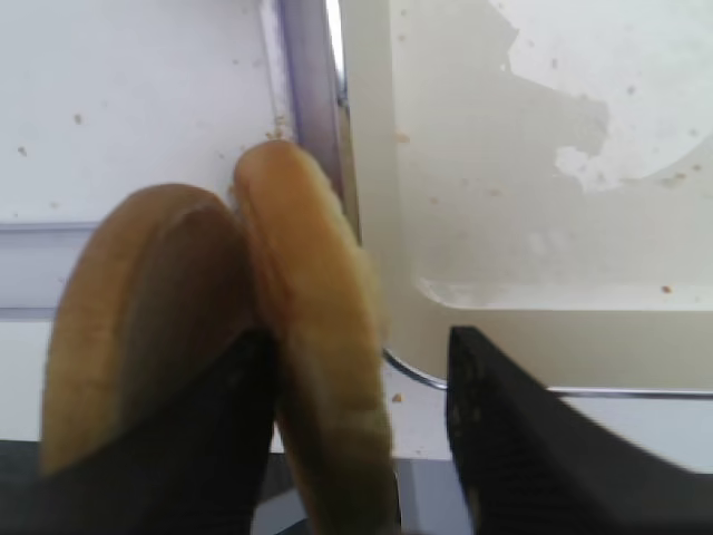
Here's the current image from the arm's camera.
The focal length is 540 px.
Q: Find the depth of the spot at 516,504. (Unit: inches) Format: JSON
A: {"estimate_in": 2.9}
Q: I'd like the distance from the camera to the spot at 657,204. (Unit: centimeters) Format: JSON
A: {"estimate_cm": 14.3}
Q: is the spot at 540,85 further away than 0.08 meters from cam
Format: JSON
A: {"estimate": true}
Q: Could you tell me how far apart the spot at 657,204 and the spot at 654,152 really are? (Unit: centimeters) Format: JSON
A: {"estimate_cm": 1.5}
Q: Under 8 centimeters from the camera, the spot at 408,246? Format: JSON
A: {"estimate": false}
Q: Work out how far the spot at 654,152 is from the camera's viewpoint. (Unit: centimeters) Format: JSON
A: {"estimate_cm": 13.7}
